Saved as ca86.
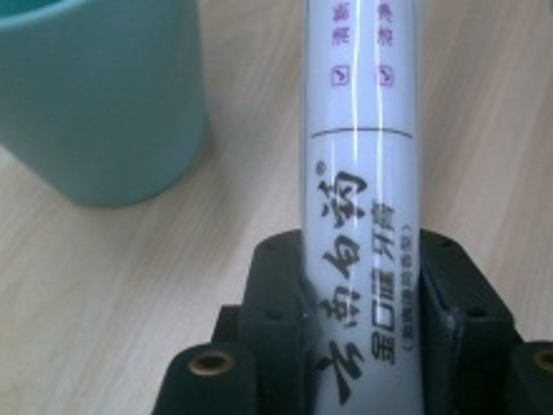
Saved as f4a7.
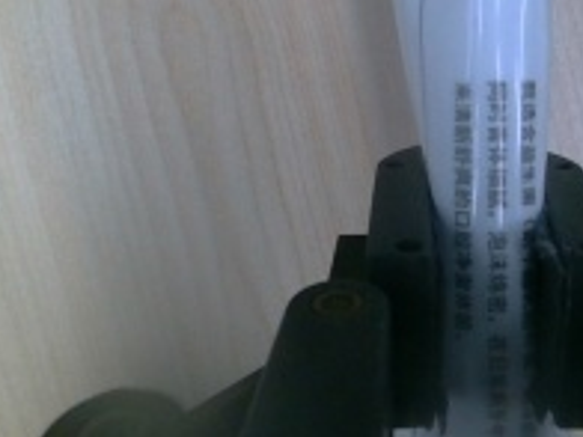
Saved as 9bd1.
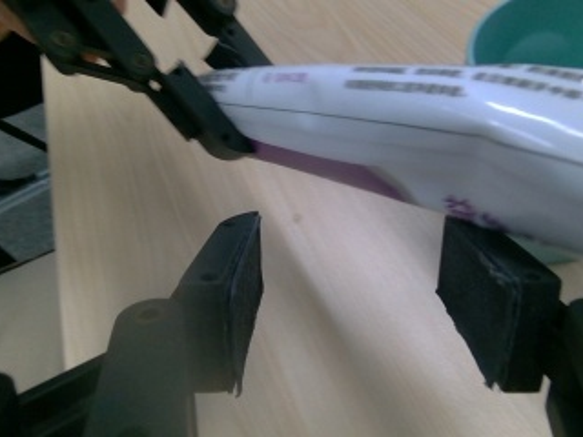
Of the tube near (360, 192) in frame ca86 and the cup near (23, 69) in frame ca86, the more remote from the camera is the cup.
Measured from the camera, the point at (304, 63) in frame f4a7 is 0.142 metres away.
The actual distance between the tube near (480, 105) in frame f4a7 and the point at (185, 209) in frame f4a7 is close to 0.091 metres.
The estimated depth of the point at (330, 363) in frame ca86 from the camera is 0.088 metres.
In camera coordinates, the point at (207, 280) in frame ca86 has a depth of 0.197 metres.
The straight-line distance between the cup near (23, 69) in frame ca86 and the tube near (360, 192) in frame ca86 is 0.086 metres.
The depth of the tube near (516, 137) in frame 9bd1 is 0.081 metres.
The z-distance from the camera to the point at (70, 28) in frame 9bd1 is 0.127 metres.
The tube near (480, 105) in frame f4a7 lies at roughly 0.075 metres from the camera.
